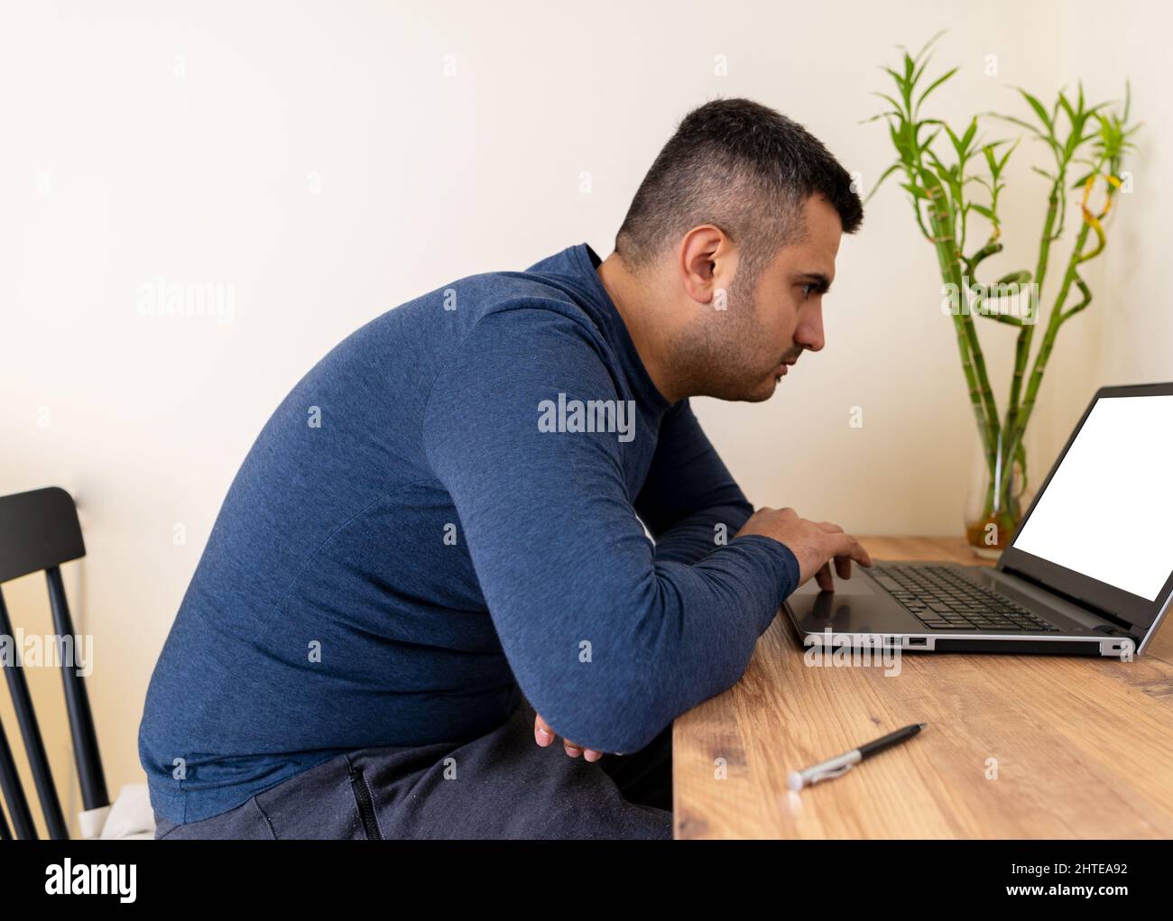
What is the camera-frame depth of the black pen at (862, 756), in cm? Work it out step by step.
Opposite edges: (787, 785), (922, 729)
True size parallel to the image plane ~ 9.0 cm
Size in the image = sqrt((922 - 787)**2 + (785 - 729)**2) = 146 px
Focal length ~ 900 px
Depth = focal length * true size / size in the image = 900 * 9.0 / 146 = 55.5 cm
